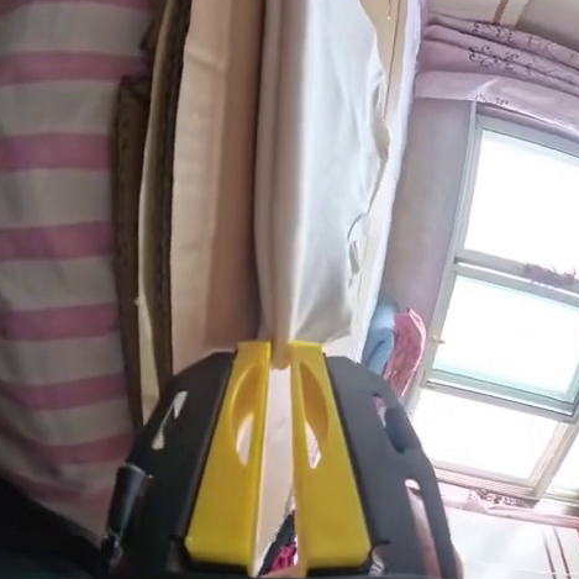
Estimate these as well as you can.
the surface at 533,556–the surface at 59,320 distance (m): 3.57
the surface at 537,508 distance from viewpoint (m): 2.57
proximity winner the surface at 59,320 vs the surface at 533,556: surface at 59,320
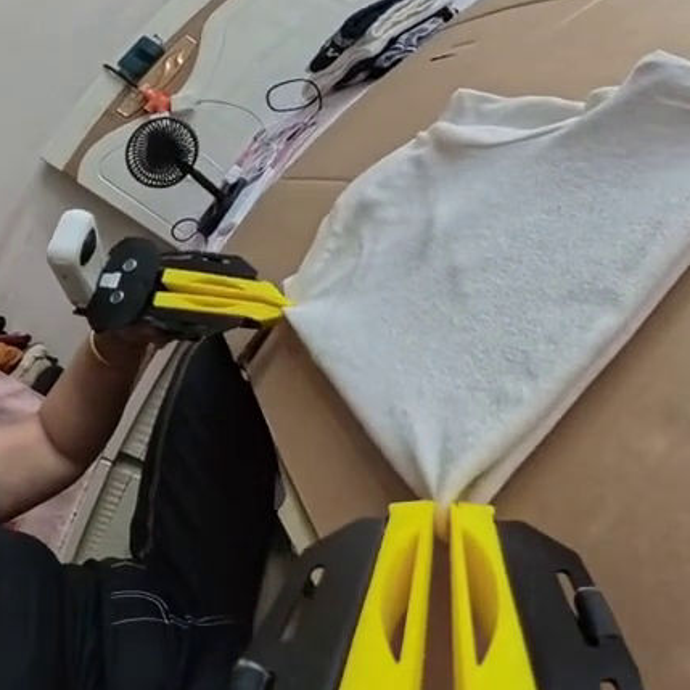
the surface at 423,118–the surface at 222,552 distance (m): 0.75
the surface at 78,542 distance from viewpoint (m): 1.38
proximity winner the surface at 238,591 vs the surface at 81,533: surface at 238,591
